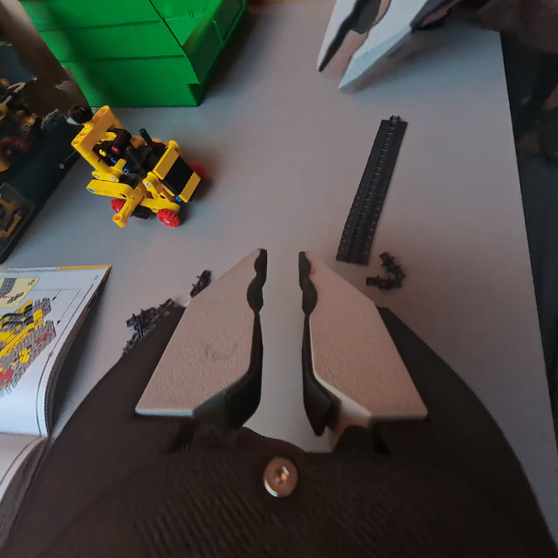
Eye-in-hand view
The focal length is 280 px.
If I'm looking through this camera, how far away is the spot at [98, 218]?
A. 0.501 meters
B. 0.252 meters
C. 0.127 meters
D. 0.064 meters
B. 0.252 meters
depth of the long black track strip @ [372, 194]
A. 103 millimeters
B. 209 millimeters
B. 209 millimeters
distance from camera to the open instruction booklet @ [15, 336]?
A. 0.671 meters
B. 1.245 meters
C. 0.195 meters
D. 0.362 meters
C. 0.195 meters
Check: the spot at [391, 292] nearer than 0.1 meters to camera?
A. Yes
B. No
B. No
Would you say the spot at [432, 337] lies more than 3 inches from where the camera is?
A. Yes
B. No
A. Yes
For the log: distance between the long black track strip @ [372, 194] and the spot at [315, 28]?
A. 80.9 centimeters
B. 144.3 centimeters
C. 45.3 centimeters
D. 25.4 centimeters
D. 25.4 centimeters
